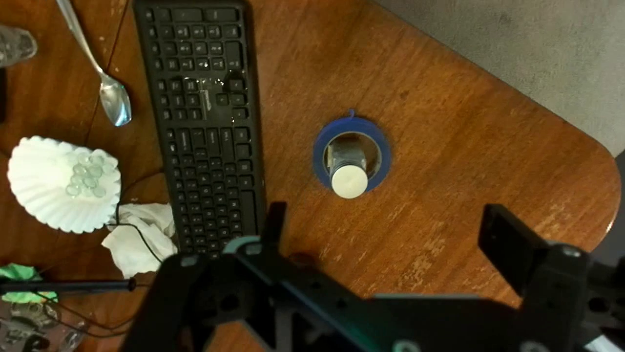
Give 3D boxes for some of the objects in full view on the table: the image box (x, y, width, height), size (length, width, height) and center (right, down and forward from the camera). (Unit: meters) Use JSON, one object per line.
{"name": "white scalloped dish", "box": [7, 136, 114, 97], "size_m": [0.149, 0.132, 0.050], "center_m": [-0.342, 0.007, 0.519]}

